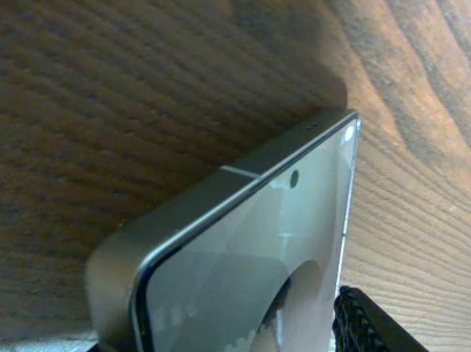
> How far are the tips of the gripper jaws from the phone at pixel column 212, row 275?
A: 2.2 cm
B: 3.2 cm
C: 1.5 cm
B: 3.2 cm
